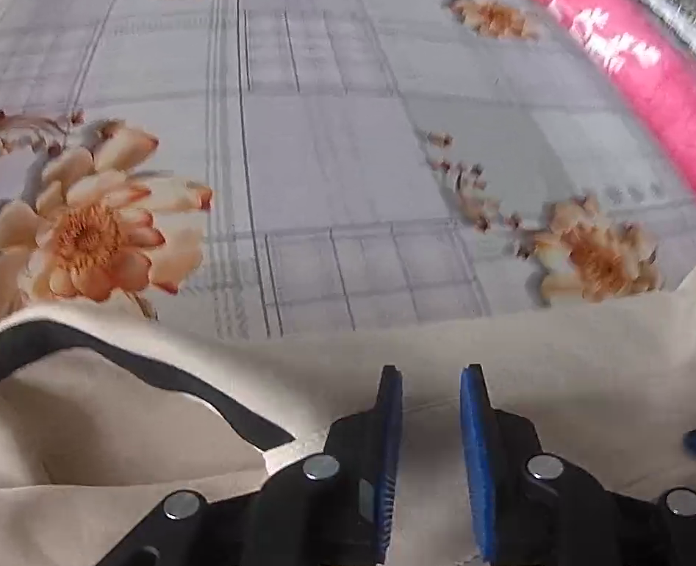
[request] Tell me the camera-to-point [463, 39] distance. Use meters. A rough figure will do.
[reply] 0.33 meters
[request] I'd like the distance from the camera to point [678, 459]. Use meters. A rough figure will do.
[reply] 0.15 meters
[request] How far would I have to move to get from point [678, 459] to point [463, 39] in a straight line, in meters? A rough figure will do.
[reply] 0.35 meters
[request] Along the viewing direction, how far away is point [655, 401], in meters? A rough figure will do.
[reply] 0.17 meters
